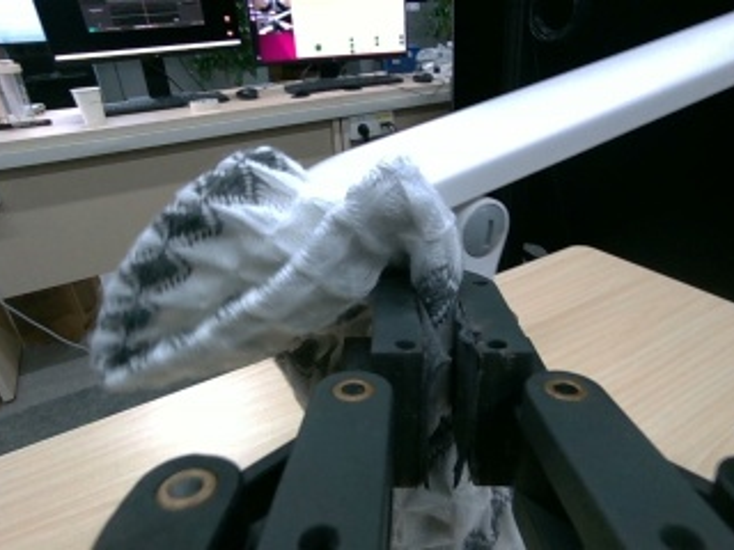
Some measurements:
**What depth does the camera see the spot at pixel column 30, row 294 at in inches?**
About 66.9 inches

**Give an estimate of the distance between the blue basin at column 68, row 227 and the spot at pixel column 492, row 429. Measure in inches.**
Can't see any blue basin

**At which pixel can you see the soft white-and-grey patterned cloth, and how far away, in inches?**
column 251, row 246, 3.9 inches

